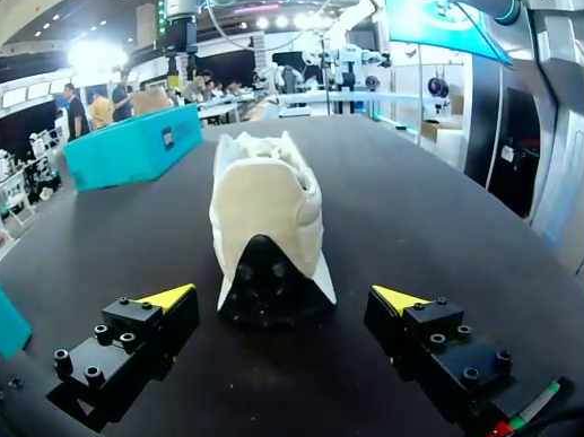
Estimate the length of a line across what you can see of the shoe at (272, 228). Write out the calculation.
Physical size ≈ 6.8 cm
Opposite edges: (214, 234), (321, 224)
Apparent size = √((321 - 214)² + (234 - 224)²) = 107 px
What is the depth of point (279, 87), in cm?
450.0
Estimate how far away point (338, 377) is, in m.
0.12
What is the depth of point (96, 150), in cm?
43.5
